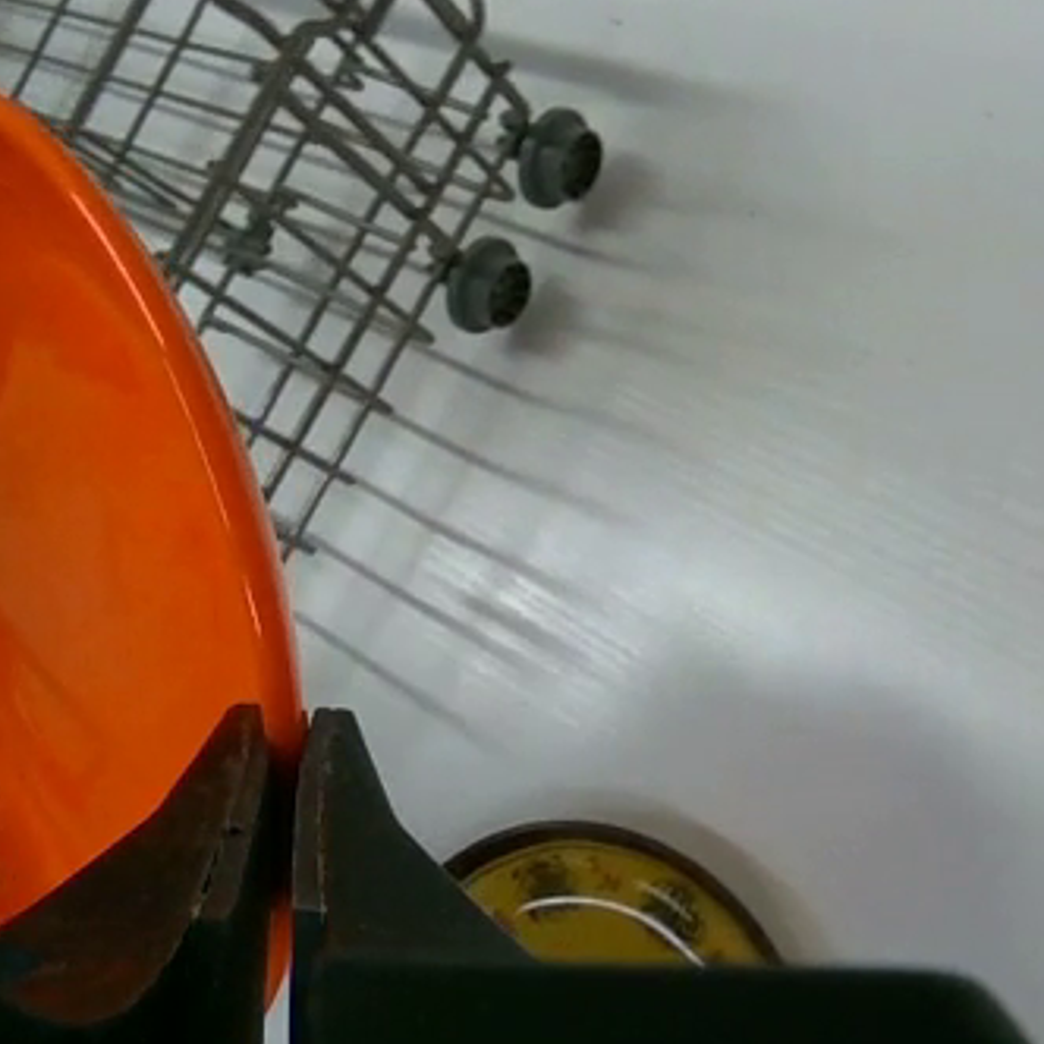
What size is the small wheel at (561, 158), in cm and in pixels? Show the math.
Real span ≈ 3.4 cm
Edge pixels: (561, 108), (561, 205)
Span in pixels = 205 − 108 = 97 px
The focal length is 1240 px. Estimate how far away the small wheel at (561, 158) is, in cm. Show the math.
Depth = focal length × real span ÷ span in pixels = 1240 × 3.4 ÷ 97 = 43.5 cm
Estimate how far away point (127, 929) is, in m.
0.080
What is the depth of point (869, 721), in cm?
37.5
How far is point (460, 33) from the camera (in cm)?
38.5
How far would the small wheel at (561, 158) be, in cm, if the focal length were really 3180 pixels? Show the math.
Depth = focal length × real span ÷ span in pixels = 3180 × 3.4 ÷ 97 = 111.5 cm
